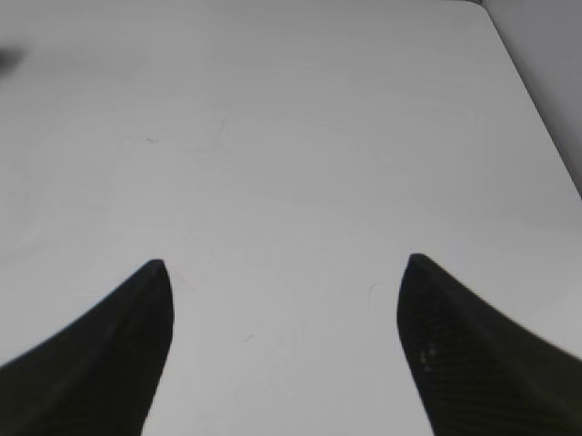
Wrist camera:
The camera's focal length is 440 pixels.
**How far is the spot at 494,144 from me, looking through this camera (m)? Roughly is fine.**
0.44 m

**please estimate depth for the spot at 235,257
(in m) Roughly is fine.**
0.36 m

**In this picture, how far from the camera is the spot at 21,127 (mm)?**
443 mm

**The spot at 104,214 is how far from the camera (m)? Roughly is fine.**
0.38 m

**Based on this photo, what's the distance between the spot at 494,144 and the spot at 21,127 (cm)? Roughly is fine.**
47 cm

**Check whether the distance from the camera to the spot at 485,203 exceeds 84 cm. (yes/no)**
no

